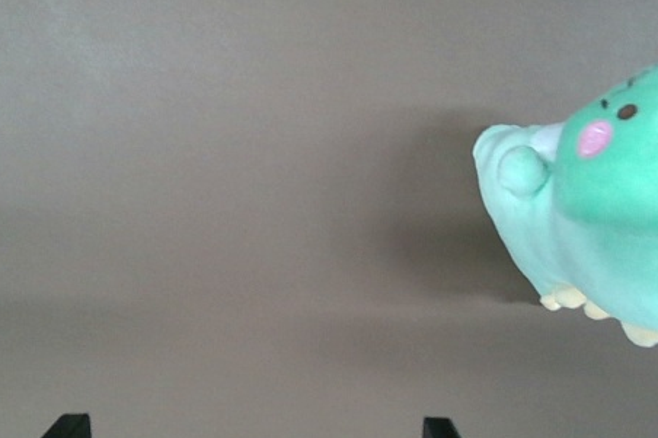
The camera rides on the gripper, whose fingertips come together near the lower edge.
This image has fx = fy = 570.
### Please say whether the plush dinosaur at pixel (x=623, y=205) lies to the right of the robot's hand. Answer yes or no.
yes

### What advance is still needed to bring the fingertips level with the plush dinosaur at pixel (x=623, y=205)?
8.1 centimeters

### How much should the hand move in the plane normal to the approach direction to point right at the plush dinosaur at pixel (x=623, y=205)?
right: 15.0 centimeters / up: 5.9 centimeters

